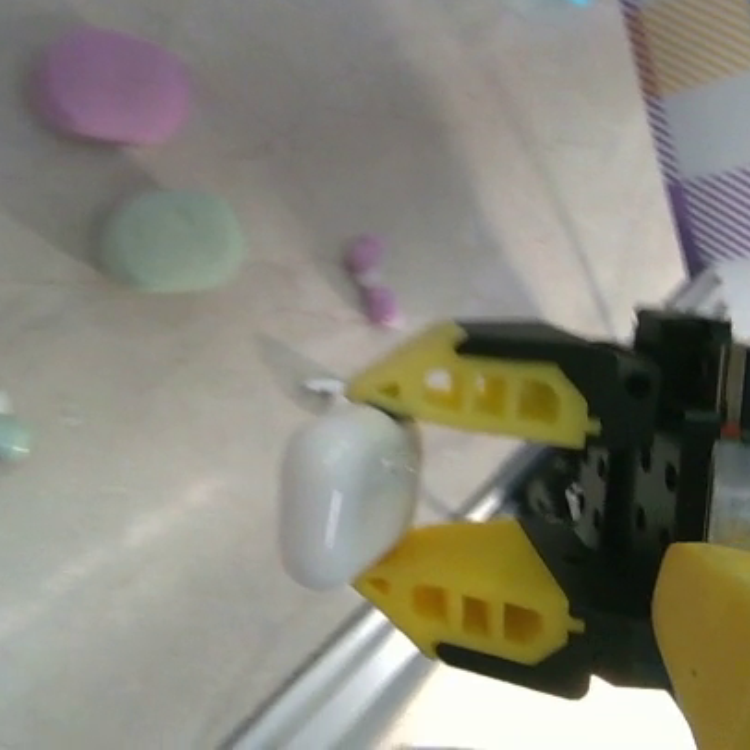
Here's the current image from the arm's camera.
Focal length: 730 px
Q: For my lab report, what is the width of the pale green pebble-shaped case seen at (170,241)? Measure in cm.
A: About 4.0 centimetres.
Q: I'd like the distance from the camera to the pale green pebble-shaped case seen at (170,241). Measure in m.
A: About 0.288 metres.
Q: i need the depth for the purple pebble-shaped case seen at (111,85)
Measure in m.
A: About 0.277 metres.
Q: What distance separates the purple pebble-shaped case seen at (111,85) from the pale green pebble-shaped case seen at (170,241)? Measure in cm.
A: About 6.3 centimetres.
